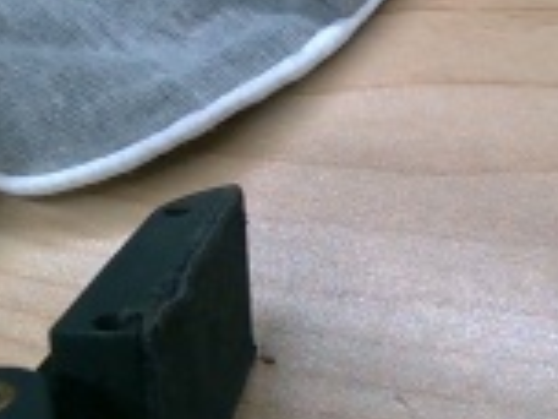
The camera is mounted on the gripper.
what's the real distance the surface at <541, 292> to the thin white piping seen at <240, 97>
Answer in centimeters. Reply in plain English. The actual distance between the surface at <541, 292> and the thin white piping seen at <240, 97> is close to 5.3 cm.
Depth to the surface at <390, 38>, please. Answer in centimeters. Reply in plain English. In camera coordinates, the surface at <390, 38> has a depth of 13.2 cm.
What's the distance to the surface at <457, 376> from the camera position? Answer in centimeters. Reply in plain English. From the viewpoint of this photo, the surface at <457, 376> is 10.2 cm away.
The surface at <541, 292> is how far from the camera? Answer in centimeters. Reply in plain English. In this image, the depth of the surface at <541, 292> is roughly 10.6 cm.
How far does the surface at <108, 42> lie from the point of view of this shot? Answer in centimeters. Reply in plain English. From the viewpoint of this photo, the surface at <108, 42> is 12.8 cm away.
